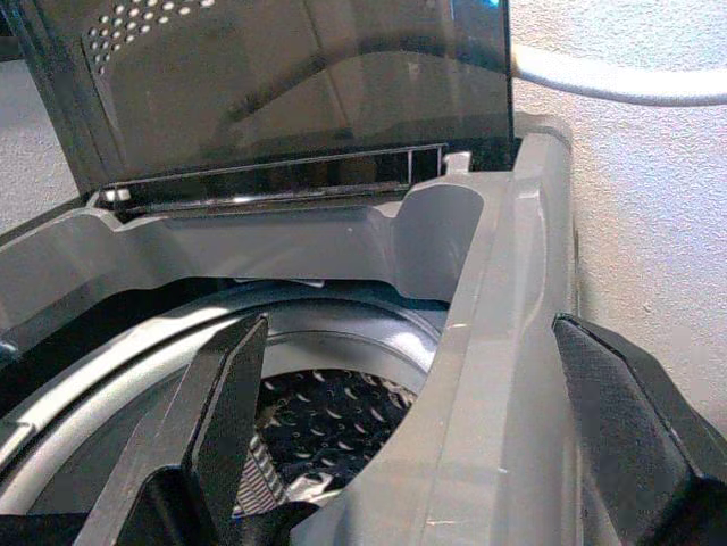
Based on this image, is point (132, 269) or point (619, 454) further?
point (132, 269)

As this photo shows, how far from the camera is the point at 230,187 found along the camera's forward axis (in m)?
0.396

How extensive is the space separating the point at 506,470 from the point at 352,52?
264mm

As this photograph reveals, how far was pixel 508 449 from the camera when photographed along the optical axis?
10.8 cm

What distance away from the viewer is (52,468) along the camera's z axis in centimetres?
39.9

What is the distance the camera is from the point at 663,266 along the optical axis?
425 millimetres

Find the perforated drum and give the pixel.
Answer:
(331,427)

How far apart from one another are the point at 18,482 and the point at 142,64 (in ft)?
1.205

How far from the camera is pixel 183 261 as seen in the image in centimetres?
44.7

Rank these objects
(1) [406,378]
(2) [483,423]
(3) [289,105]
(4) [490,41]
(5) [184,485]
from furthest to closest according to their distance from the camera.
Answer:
1. (1) [406,378]
2. (3) [289,105]
3. (4) [490,41]
4. (2) [483,423]
5. (5) [184,485]

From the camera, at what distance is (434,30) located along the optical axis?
0.261 m

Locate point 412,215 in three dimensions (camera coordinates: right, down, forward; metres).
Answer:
(0.030, -0.032, 0.288)

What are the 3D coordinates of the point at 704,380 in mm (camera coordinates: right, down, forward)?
(344, 116, 463)

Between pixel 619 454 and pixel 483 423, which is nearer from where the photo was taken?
pixel 619 454

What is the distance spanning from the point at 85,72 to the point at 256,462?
496mm

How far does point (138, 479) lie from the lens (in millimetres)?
64

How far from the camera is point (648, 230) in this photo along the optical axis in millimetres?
416

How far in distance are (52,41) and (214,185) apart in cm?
20.3
